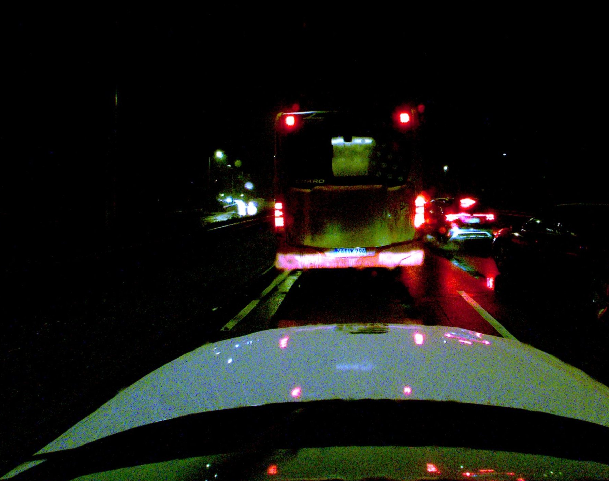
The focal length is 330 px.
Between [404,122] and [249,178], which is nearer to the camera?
[404,122]

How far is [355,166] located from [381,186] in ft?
1.81

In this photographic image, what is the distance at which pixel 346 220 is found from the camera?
214 inches

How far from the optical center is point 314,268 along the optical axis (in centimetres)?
565

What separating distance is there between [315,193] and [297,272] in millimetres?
1308

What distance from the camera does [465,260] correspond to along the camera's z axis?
7.64 m

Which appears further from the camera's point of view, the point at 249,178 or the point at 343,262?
the point at 249,178

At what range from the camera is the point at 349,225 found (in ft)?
17.9

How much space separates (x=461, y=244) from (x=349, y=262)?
5.62 meters

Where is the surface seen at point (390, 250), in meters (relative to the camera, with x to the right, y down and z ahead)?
(1.42, 0.18, 5.41)

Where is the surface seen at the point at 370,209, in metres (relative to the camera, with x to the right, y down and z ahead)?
(1.08, -0.49, 5.36)

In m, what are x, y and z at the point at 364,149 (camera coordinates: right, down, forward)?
(0.98, -1.47, 5.26)

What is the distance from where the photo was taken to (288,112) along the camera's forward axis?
5484mm

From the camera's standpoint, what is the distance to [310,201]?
5.55m

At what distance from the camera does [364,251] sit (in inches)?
216

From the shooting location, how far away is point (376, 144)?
208 inches

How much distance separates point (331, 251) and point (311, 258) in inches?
13.6

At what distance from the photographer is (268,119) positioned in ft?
17.8

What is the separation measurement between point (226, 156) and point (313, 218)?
64.9 meters

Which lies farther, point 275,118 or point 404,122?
point 275,118

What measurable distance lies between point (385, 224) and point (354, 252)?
2.26 ft
